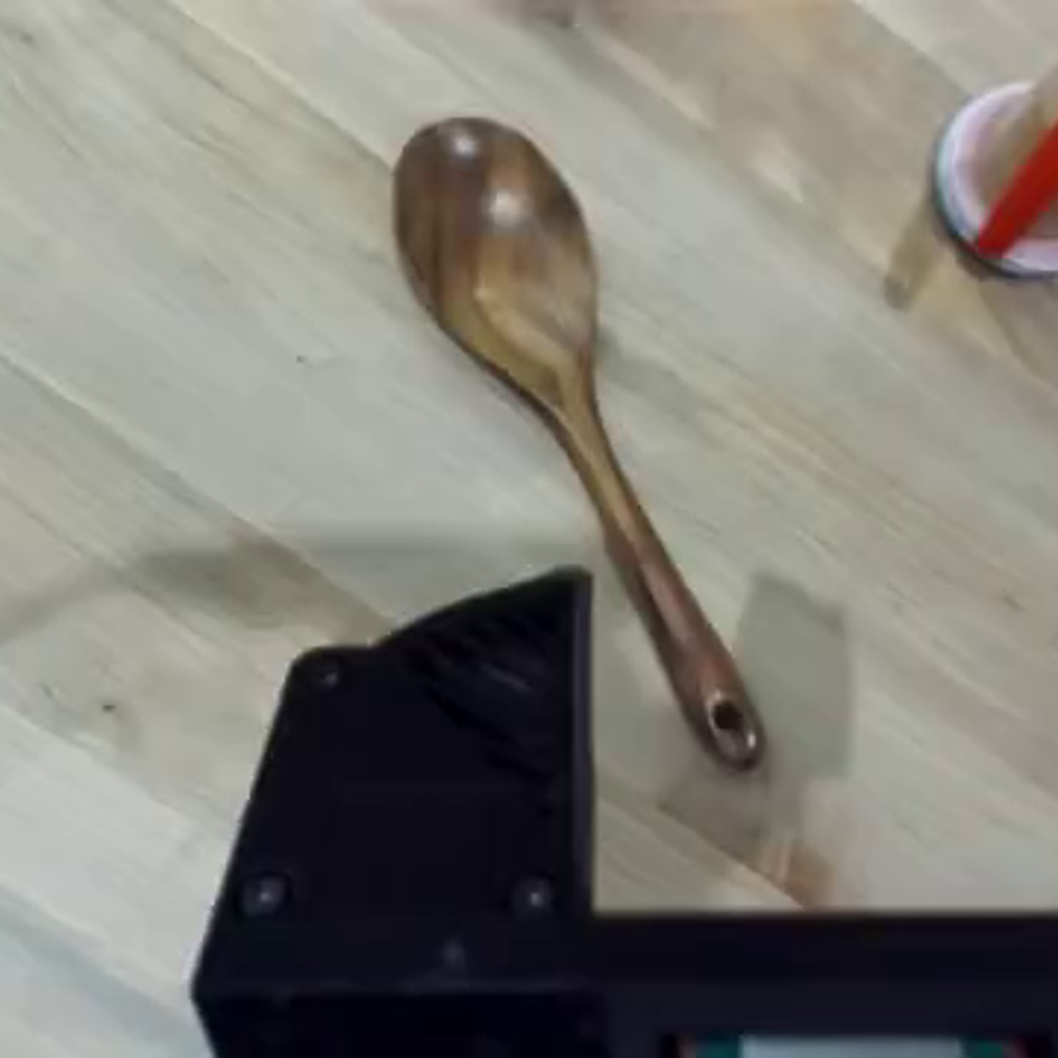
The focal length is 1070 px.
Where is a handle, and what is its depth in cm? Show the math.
Location: (697, 662)
Opposite edges: (570, 395), (745, 768)
Apparent size = sqrt((745 - 570)^2 + (768 - 395)^2) = 412 px
Real size ≈ 14.9 cm
Depth = focal length * real size / apparent size = 1070 * 14.9 / 412 = 38.7 cm
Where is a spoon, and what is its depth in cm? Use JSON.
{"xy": [489, 218], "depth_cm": 38.9}
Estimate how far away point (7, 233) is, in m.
0.365
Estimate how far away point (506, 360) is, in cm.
38.3
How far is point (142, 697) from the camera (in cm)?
35.7
